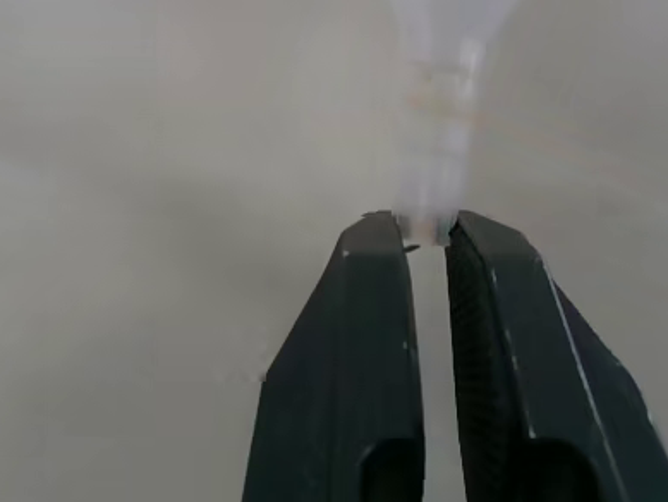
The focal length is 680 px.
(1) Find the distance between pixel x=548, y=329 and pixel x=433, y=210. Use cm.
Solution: 3.4 centimetres
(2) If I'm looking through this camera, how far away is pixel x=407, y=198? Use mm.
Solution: 106 millimetres
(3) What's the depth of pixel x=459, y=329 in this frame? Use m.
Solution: 0.085 metres
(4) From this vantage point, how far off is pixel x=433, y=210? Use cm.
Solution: 9.8 centimetres
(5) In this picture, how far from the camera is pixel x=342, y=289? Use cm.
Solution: 7.3 centimetres
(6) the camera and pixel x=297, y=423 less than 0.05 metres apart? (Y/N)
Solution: N
